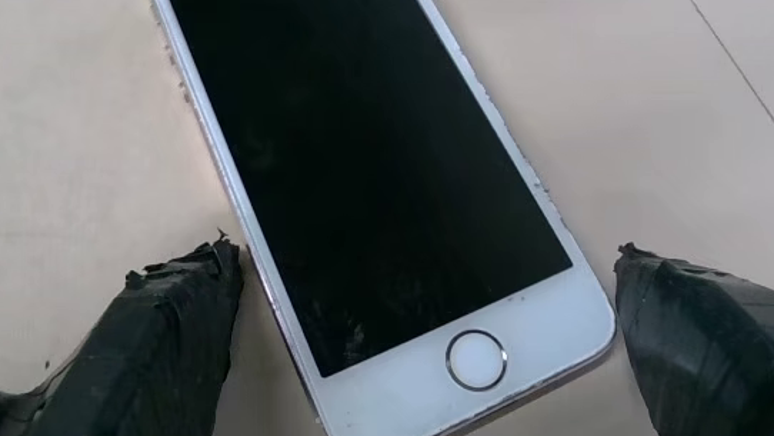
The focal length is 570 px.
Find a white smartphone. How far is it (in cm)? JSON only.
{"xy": [436, 293], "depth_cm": 9.9}
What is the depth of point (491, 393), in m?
0.093
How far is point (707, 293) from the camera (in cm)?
7.3
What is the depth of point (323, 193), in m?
0.105
